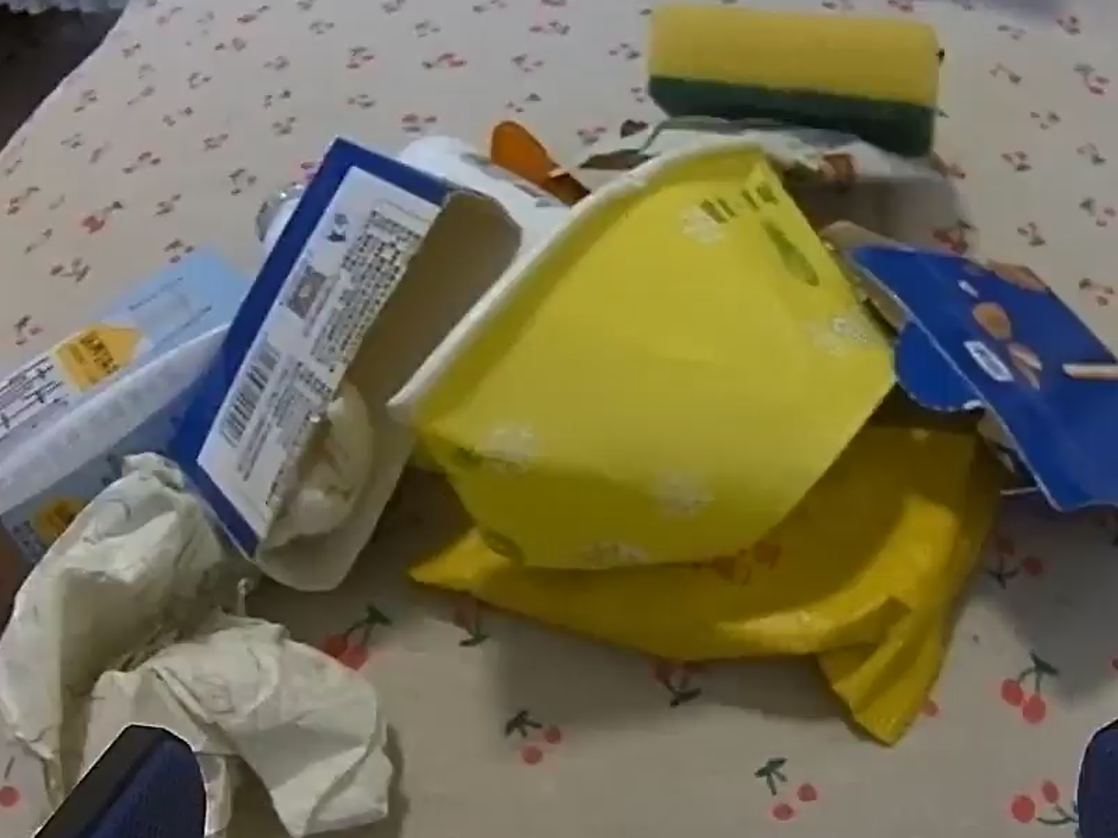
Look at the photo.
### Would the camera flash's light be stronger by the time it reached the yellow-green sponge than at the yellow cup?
No

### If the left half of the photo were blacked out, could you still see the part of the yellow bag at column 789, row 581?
Yes

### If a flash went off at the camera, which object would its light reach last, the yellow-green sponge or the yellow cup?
The yellow-green sponge

